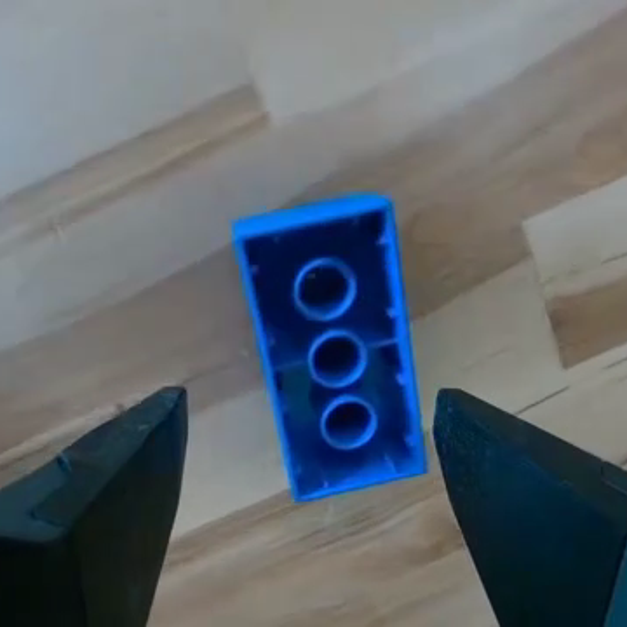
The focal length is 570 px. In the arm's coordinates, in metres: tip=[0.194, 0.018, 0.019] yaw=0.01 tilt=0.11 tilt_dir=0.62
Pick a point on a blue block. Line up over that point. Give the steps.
Blue block: at (330, 345)
Spot straight below the gripper: (314, 396)
Gap right in the picture ≈ 0.003 m
Gap up in the picture ≈ 0.011 m
Picture right, in the arm's axes = (cos(yaw), sin(yaw)) = (cos(0.01), sin(0.01)) = (1.000, 0.010)
Picture up, in the arm's axes = (-sin(yaw), cos(yaw)) = (-0.010, 1.000)
Move = gap right × picture right + gap up × picture up = 0.003 × (1.000, 0.010) + 0.011 × (-0.010, 1.000) = (0.003, 0.011) m
Goal = tip + move = (0.194, 0.018) + (0.003, 0.011) = (0.197, 0.029) m
Distance to move = √(0.003² + 0.011²) = 0.011 m
Lined up before moving (within 0.02 m)? 0.011 < 0.02, so yes
